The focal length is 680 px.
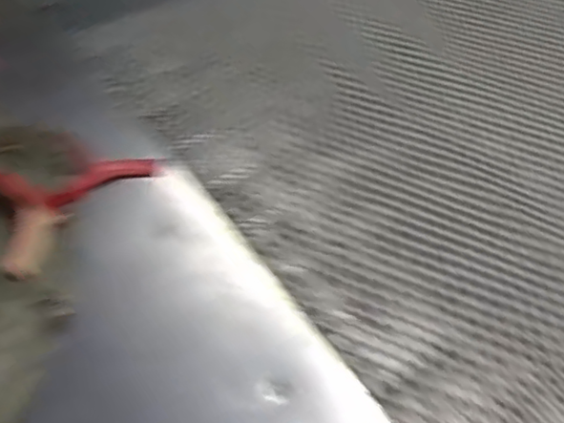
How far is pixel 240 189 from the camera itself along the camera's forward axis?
26.73 inches

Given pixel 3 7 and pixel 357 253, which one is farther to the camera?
pixel 3 7

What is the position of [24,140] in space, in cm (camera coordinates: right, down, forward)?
(-24.3, -6.7, 63.6)

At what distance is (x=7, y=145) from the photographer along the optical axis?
626mm

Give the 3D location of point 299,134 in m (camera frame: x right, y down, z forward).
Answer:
(0.019, -0.085, 0.738)

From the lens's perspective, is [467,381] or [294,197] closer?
[467,381]

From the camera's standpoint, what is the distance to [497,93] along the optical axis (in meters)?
0.812

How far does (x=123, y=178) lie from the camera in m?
0.653

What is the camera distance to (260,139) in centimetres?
72.0

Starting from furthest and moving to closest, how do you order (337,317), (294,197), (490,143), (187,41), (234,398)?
(187,41) > (490,143) > (294,197) > (337,317) > (234,398)

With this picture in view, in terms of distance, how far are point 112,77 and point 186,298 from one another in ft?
1.078

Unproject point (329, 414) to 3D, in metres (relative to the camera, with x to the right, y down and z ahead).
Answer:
(0.036, 0.152, 0.509)

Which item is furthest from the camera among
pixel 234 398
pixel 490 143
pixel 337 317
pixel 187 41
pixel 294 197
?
pixel 187 41

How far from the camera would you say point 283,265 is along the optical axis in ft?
2.059

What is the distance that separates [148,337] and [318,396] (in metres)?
0.141

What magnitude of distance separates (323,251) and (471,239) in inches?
5.69

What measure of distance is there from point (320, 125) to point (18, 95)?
34.9 centimetres

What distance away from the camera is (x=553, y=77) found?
81.2 centimetres

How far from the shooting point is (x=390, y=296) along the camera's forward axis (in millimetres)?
608

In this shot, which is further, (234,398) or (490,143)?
(490,143)

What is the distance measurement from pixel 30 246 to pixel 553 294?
46.7 cm

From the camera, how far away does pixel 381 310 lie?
599 millimetres

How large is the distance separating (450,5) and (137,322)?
1.816 ft
